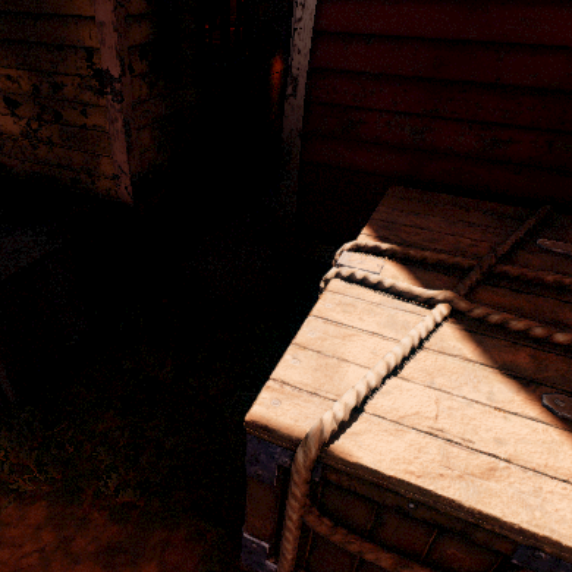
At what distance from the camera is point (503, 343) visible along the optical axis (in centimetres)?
171

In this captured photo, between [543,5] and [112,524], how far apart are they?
389cm

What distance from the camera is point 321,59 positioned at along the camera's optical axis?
131 inches

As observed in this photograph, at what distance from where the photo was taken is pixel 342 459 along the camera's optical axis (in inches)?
48.8

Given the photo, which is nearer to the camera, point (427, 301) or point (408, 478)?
point (408, 478)

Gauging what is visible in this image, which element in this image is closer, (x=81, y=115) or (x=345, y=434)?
(x=345, y=434)

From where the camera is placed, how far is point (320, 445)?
1.25 meters

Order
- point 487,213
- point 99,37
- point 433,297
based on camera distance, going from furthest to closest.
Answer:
point 99,37
point 487,213
point 433,297

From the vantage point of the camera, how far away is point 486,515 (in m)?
1.15

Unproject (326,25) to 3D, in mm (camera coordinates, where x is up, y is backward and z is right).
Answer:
(1666, -3222, 238)

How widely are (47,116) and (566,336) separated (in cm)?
441

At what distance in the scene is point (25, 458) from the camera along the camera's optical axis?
301 cm

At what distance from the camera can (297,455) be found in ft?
4.13

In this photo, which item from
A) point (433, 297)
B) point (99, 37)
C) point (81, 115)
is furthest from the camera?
point (81, 115)

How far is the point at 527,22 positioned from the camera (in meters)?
2.89

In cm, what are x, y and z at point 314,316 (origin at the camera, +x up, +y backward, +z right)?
(-12, -176, 10)

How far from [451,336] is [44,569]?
2571 millimetres

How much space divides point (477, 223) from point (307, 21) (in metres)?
1.77

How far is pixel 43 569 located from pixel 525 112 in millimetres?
3934

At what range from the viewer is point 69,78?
13.0 feet

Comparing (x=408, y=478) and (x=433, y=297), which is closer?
(x=408, y=478)

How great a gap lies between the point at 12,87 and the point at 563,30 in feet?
14.0

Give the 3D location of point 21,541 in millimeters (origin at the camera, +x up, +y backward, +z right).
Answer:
(-1562, -2578, -1608)
